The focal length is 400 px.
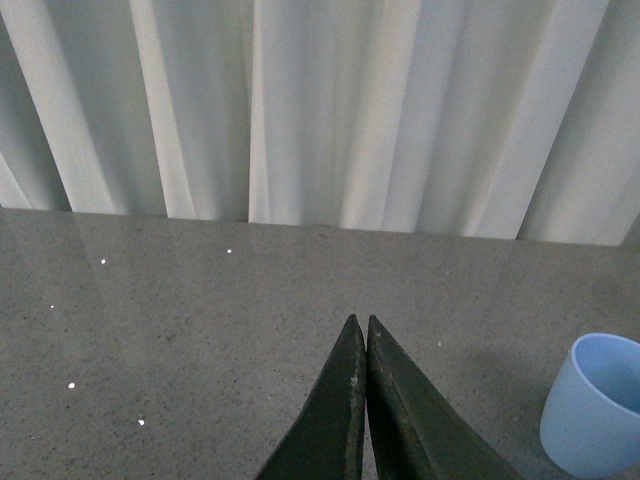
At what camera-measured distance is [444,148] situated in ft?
1.863

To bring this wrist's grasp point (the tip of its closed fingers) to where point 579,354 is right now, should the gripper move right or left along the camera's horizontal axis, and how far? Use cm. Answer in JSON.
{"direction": "right", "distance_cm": 19.8}

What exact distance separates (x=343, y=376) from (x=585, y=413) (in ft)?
0.978

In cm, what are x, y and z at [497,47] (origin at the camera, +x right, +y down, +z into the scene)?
(22.0, -24.6, 49.0)

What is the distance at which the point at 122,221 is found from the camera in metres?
0.639

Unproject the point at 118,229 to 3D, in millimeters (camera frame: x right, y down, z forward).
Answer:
(-313, -25, 618)

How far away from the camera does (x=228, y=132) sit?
1.886 feet

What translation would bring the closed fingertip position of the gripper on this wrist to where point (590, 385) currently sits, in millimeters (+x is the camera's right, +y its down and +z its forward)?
(181, 77, 176)

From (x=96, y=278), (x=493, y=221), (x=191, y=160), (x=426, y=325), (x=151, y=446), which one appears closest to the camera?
(x=151, y=446)

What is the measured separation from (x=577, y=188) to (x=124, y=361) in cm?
64.6

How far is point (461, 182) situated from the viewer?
0.605 metres

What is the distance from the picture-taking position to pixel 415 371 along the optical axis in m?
0.077

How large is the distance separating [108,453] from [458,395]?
31.3cm

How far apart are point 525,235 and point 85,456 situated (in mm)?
656

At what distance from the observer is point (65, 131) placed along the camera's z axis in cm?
54.6

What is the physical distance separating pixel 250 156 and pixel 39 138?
322 mm

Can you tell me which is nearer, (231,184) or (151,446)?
(151,446)

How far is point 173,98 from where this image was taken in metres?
0.501

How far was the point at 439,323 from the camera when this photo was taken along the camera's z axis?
1.539ft

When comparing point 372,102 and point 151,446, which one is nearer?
point 151,446

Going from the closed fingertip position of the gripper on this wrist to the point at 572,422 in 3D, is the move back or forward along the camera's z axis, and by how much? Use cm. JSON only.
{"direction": "forward", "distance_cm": 19.7}

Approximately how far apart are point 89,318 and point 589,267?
67.9 cm

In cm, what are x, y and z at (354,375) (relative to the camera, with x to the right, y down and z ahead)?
(0.7, 2.5, 7.5)

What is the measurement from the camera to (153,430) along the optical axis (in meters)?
0.339

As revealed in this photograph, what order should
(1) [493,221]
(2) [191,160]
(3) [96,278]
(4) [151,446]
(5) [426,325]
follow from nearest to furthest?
(4) [151,446] → (5) [426,325] → (3) [96,278] → (2) [191,160] → (1) [493,221]

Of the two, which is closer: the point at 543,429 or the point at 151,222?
the point at 543,429

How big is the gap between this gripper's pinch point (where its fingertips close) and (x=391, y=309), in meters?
0.396
